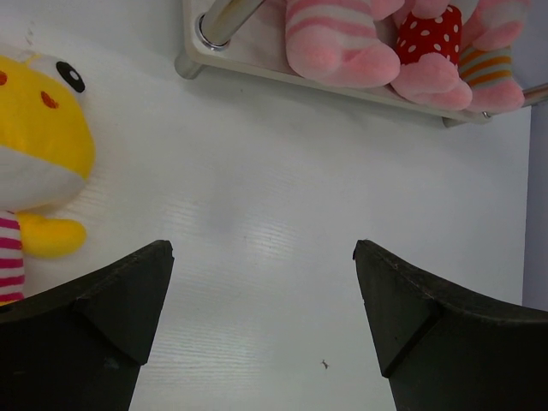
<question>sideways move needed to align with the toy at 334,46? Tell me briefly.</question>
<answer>Best guess: 51 millimetres to the right.</answer>
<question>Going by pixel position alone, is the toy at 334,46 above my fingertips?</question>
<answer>Yes.</answer>
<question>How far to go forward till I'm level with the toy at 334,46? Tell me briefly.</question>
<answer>179 millimetres.</answer>
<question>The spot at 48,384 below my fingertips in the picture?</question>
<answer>Yes.</answer>
